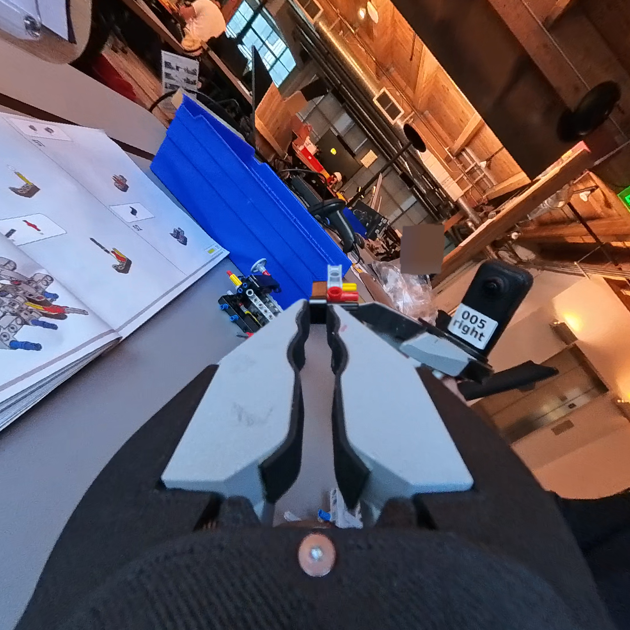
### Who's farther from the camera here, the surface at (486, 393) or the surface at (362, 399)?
surface at (486, 393)

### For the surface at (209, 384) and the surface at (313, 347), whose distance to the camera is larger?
surface at (313, 347)

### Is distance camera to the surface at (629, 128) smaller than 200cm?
No.

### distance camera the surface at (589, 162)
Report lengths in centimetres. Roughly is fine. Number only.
322

